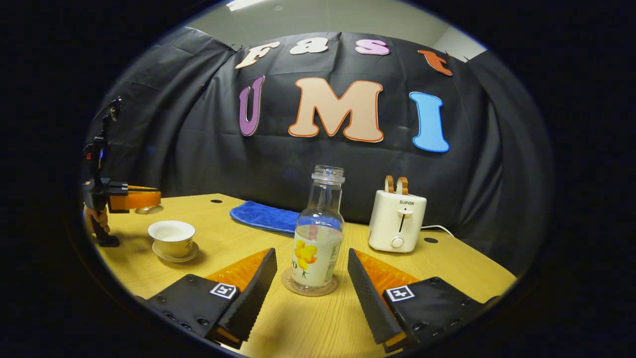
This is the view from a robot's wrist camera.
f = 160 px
Input: I want to know how far the bottle at (318, 233) is from the round cork-like coaster at (309, 288).
A: 0.035 m
B: 0.183 m
C: 0.061 m
D: 0.105 m
Output: D
Input: I want to know how far the towel at (264, 217) is from pixel (445, 196).
A: 1.380 m
B: 0.658 m
Output: B
Input: I want to know how far pixel (245, 76) is from pixel (252, 246).
A: 0.621 m
B: 0.372 m
C: 1.731 m
D: 1.037 m
Output: D
Input: I want to know how far pixel (256, 180) is from pixel (438, 255).
A: 0.112 m
B: 0.401 m
C: 0.212 m
D: 0.760 m
Output: D
Input: I want to know how far pixel (443, 137) is from pixel (421, 229).
A: 0.637 m
B: 0.421 m
Output: B
Input: What distance is the bottle at (318, 233) from the camera at?
A: 0.407 m
B: 0.638 m
C: 0.260 m
D: 0.166 m
Output: D
